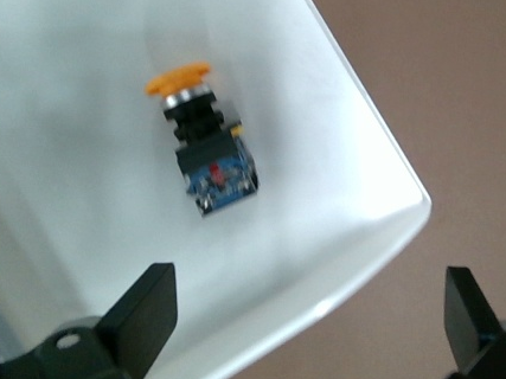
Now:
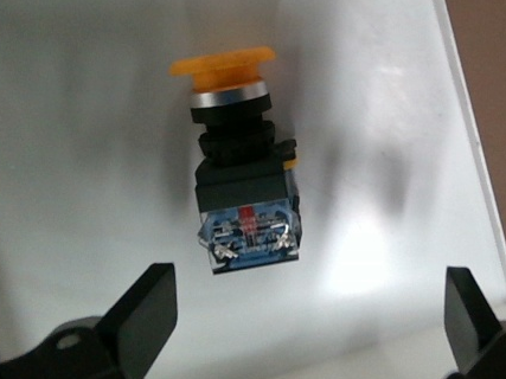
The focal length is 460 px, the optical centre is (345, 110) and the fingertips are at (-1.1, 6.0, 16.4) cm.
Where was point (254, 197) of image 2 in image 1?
[216, 157]
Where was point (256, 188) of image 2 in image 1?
[216, 151]
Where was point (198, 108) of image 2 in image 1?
[168, 110]
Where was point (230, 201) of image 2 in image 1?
[201, 164]
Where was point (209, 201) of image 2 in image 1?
[187, 167]
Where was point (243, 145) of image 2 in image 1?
[201, 124]
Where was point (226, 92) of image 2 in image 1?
[183, 94]
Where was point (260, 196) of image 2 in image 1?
[220, 155]
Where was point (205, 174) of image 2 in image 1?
[181, 151]
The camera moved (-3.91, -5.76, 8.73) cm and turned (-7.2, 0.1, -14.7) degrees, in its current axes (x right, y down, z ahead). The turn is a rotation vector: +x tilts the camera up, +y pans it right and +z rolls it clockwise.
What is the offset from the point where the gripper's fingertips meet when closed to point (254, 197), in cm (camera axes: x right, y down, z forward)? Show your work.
Same point in image 1: (216, 157)
Lens distortion: small
Without the rotation = (216, 157) rotated by (7.2, -0.1, 14.7) degrees = (215, 65)
Disparity in y = 65 - 197 = -132 px
Pixels from centre = 65 - 110 = -45 px
Depth = (focal length · move down - pixels from centre · move ahead) / disparity = (460 · (-5.76) - (-45) · 8.73) / (-132) = (-2649.6 - (-392.85)) / (-132) = -2256.75 / (-132) = 17.1 cm
Right of the camera = (x - centre x) · depth / focal length = (254 - 345) · 17.1 / 460 = -3.4 cm
Down from the camera = (y - centre y) · depth / focal length = (197 - 110) · 17.1 / 460 = 3.2 cm
From the fingertips = (right, down, depth) - fingertips = (-3.4, 3.2, 17.1) - (-1.1, 6.0, 16.4) = (-2.3, -2.8, 0.7) cm
Would the fingertips close on that exact spot? no
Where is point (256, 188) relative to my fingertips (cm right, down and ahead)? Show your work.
Same point in image 1: (216, 151)
Lens distortion: small
Without the rotation = (216, 151) rotated by (7.2, -0.1, 14.7) degrees = (216, 59)
Disparity in y = 59 - 188 = -129 px
Pixels from centre = 59 - 110 = -51 px
Depth = (focal length · move down - pixels from centre · move ahead) / disparity = (460 · (-5.76) - (-51) · 8.73) / (-129) = (-2649.6 - (-445.23)) / (-129) = -2204.37 / (-129) = 17.1 cm
Right of the camera = (x - centre x) · depth / focal length = (256 - 345) · 17.1 / 460 = -3.3 cm
Down from the camera = (y - centre y) · depth / focal length = (188 - 110) · 17.1 / 460 = 2.9 cm
From the fingertips = (right, down, depth) - fingertips = (-3.3, 2.9, 17.1) - (-1.1, 6.0, 16.4) = (-2.2, -3.1, 0.7) cm
Would the fingertips close on that exact spot? no
